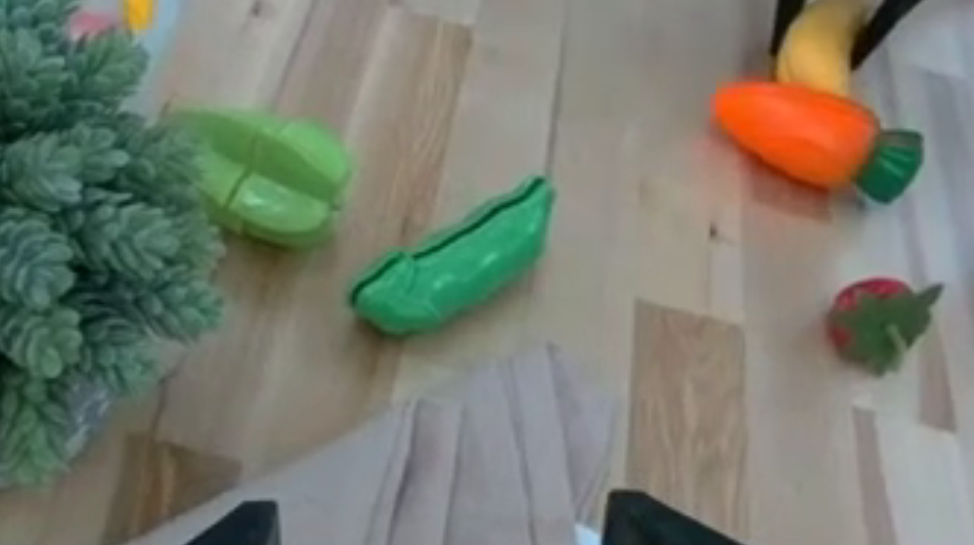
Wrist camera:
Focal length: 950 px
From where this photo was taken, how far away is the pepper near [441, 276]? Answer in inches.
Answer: 13.5 in.
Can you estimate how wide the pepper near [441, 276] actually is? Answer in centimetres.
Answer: 2.9 cm or so.
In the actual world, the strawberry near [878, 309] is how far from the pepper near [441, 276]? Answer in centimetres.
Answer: 17.4 cm or so.
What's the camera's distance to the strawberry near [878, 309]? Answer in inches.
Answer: Roughly 14.4 in from the viewpoint.
